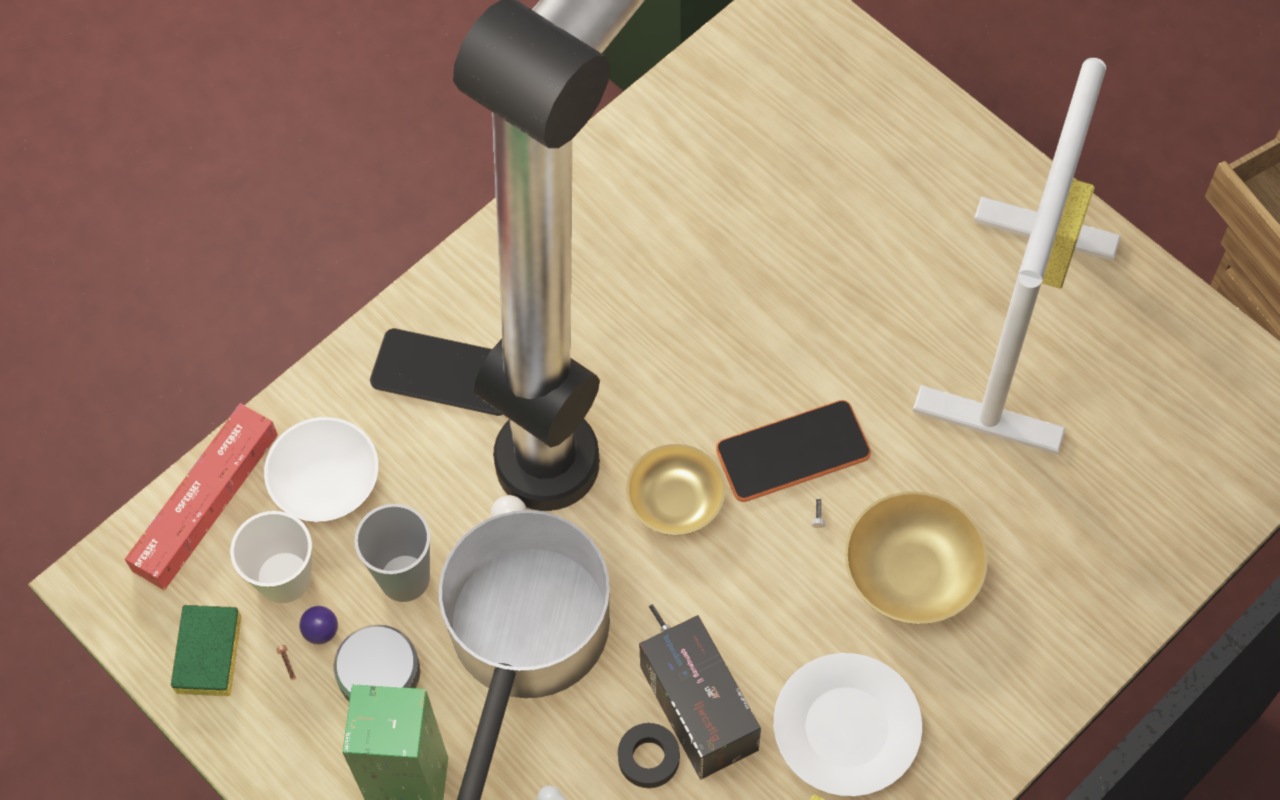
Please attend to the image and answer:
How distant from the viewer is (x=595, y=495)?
2.342 meters

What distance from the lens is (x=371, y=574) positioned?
2.232 m

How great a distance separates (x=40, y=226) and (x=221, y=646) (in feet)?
4.793

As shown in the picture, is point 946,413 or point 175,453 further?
point 175,453

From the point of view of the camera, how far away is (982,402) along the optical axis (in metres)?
2.335

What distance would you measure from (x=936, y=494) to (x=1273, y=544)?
109.3 cm

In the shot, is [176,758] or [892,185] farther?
[176,758]

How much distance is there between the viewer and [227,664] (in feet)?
7.349

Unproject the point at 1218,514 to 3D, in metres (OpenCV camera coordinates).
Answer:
(0.608, 0.120, 2.320)

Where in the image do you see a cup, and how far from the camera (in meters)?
(396,550), 2.298 meters

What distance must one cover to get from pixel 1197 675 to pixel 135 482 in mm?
1921

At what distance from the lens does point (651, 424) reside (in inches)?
93.58

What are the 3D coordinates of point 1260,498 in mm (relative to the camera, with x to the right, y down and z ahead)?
(654, 104, 2327)

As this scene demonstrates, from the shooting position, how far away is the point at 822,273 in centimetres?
245.4

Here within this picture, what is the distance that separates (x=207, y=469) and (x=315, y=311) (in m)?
1.129

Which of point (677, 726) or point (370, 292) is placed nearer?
point (677, 726)

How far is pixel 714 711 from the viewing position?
7.075 ft

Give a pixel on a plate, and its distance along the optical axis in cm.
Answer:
(847, 724), 222.3 cm

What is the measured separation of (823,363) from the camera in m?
2.405
